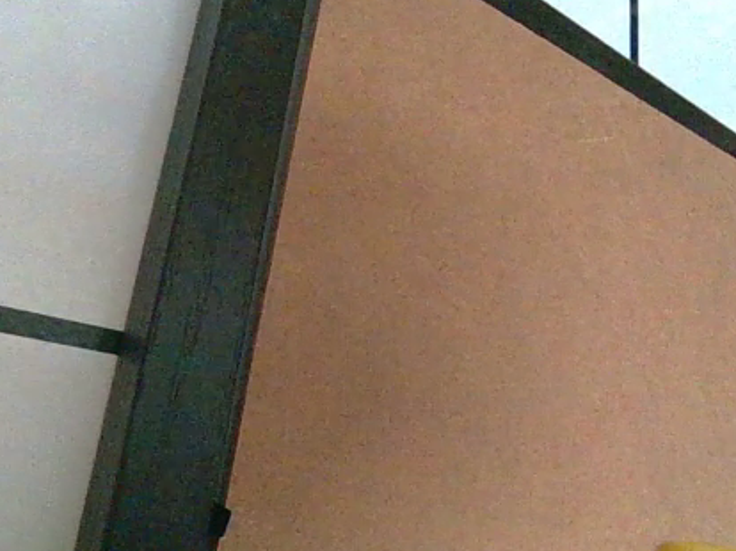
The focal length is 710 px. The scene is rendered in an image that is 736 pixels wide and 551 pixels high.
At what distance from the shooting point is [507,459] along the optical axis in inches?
5.74

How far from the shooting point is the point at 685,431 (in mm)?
188

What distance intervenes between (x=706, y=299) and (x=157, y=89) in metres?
0.158

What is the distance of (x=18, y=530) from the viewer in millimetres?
96

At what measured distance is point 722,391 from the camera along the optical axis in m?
0.202

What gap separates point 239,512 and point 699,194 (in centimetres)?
16.6

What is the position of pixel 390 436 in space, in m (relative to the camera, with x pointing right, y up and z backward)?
(0.004, -0.029, -0.128)

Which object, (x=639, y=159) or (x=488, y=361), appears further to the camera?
(x=639, y=159)

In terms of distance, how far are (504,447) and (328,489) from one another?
0.045m

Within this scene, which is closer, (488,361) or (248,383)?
(248,383)

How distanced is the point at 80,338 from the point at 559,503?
0.106m

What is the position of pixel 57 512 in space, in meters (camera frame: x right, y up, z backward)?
(-0.047, -0.036, -0.100)

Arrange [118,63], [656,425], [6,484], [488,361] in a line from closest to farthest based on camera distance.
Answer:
[6,484] → [118,63] → [488,361] → [656,425]

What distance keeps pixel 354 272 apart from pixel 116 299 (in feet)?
0.140

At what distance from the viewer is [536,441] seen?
0.152m

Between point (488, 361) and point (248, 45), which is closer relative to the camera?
point (248, 45)

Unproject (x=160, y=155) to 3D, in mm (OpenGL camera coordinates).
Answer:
(-36, 21, -122)

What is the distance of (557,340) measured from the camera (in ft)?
0.533

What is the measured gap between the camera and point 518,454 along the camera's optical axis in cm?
14.8

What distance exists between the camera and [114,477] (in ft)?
0.328

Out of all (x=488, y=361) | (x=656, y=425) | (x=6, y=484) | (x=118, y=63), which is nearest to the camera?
(x=6, y=484)

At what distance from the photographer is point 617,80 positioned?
20.1cm

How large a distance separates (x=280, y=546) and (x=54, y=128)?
0.252ft
